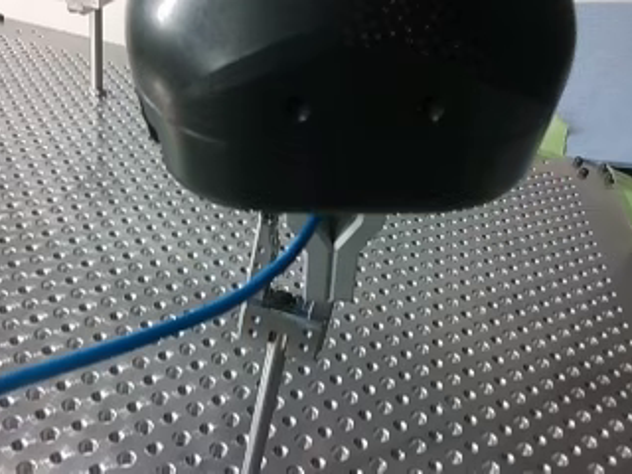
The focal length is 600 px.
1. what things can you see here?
black rounded housing, blue cable, metal bracket, thin metal rods, metal surface with holes, blue and green material
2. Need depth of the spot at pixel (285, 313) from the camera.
Depth: 20.7 cm.
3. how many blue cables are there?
there's one blue cable.
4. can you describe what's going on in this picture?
a big rounded black piece fills the top of the view, with a blue cable running out from under it to the left. below it there's a metal bracket and a thin rod, over a grey metal surface covered in rows of small holes. some blue and green material shows at the right edge.
